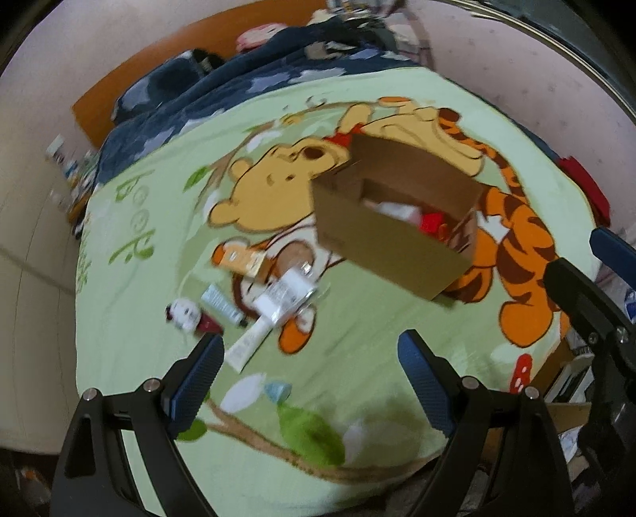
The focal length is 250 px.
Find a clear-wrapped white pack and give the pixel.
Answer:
(287, 294)

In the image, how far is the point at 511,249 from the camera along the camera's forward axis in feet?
1.280

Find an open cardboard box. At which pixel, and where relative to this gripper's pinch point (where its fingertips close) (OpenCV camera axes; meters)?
(393, 222), offset (0.094, -0.085, 0.137)

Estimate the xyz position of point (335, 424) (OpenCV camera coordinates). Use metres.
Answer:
(0.037, 0.240, 0.314)

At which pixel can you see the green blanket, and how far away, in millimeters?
[139, 302], 464 millimeters

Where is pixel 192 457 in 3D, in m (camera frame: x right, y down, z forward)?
(-0.224, 0.359, 0.312)

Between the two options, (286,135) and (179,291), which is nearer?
(179,291)

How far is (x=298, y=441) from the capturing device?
307mm

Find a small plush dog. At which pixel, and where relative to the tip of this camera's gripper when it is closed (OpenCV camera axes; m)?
(183, 313), offset (-0.229, 0.051, 0.260)

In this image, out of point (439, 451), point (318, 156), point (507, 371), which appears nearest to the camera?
point (439, 451)

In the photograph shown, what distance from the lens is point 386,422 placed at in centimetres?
30.2

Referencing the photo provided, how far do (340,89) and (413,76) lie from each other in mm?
363

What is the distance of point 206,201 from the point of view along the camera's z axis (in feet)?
1.832

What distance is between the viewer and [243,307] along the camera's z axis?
0.433 m

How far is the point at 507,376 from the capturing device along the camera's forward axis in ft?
0.938

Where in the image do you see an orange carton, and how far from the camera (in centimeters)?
(242,259), 42.3 centimeters

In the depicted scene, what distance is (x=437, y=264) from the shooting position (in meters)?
0.285

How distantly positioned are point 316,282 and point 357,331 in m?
0.112

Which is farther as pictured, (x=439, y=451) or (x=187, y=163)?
(x=187, y=163)

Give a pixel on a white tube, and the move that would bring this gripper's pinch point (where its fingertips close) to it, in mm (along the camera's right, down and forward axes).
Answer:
(249, 346), offset (-104, 99, 255)

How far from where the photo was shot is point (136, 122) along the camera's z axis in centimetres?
99.2

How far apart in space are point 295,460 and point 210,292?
0.340m

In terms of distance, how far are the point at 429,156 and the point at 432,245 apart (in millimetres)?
161
